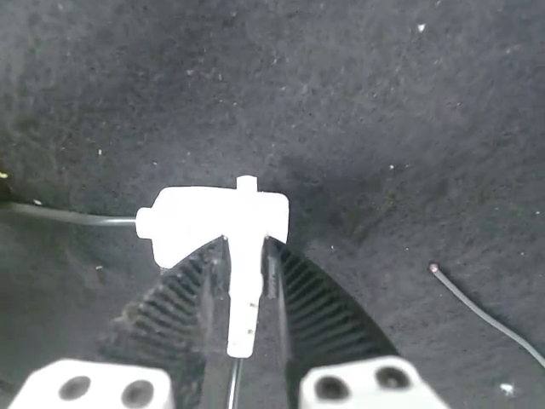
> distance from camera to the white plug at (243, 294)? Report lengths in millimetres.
Estimated at 124 millimetres.
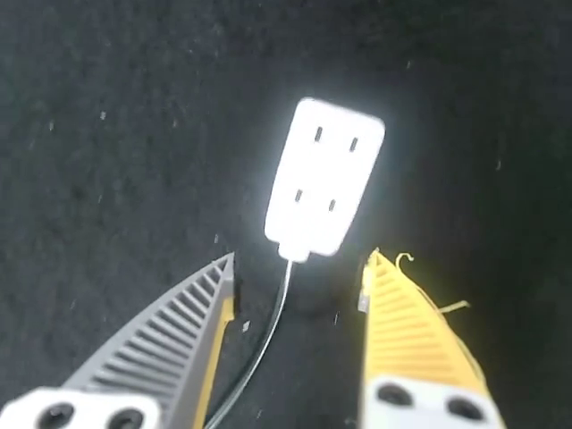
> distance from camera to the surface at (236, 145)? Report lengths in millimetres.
Estimated at 156 millimetres.
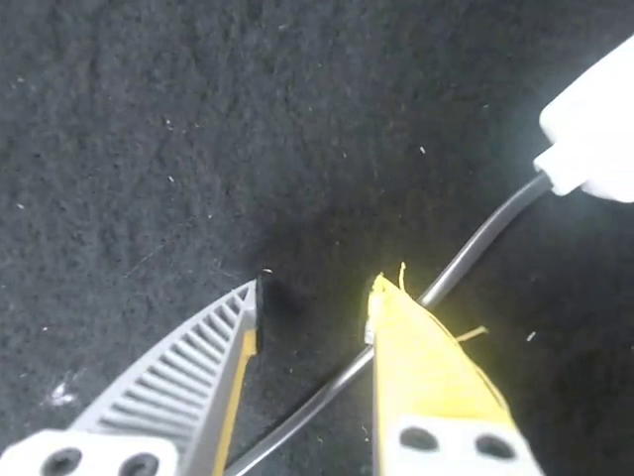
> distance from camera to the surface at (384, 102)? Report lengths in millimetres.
Estimated at 119 millimetres.
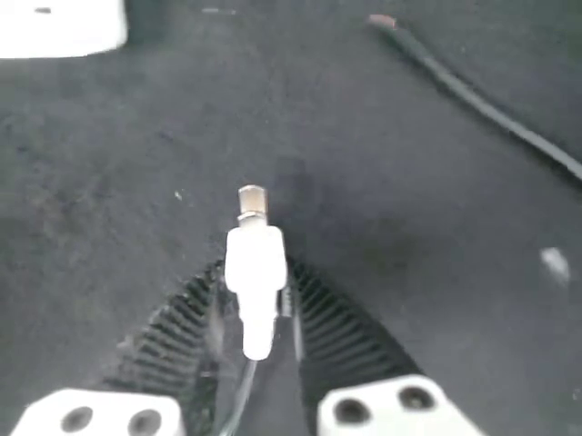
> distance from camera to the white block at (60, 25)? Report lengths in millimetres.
Estimated at 92 millimetres.
